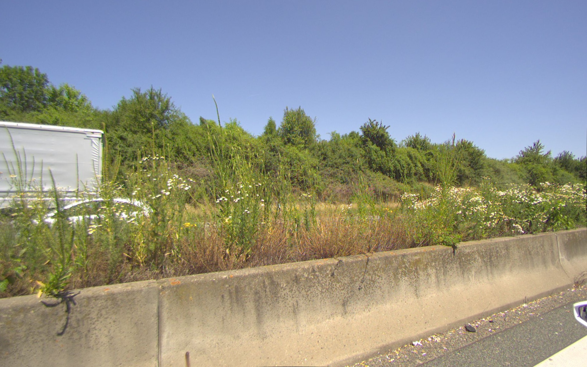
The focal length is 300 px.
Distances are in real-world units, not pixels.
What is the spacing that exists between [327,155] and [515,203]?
1106 inches

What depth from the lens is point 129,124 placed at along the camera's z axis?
2653cm

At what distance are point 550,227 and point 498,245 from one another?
192cm

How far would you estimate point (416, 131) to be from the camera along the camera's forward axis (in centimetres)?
4496

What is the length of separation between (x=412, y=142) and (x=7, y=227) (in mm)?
47402

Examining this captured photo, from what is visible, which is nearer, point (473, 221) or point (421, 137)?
point (473, 221)

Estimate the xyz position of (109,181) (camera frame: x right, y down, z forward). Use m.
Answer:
(-1.85, -0.04, 3.00)

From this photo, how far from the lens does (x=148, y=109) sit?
26219mm

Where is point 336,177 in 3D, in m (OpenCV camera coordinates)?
(4.28, -0.86, 31.83)

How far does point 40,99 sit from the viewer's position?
3058 cm

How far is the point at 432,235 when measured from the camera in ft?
12.8

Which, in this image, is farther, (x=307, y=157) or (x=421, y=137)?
(x=421, y=137)

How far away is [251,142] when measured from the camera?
93.1 ft

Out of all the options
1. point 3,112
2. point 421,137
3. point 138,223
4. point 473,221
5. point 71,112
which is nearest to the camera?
point 138,223

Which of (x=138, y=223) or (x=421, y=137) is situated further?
(x=421, y=137)

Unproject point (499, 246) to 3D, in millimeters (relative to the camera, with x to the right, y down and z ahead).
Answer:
(2796, 801, 4138)

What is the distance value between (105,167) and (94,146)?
18cm

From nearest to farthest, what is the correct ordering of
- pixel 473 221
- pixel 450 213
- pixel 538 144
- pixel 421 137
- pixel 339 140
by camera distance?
1. pixel 473 221
2. pixel 450 213
3. pixel 339 140
4. pixel 421 137
5. pixel 538 144

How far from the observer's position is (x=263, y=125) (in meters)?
35.3

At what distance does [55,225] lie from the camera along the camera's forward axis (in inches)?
110

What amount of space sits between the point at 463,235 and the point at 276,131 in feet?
112

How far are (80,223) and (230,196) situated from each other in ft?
4.11

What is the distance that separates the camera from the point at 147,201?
246cm
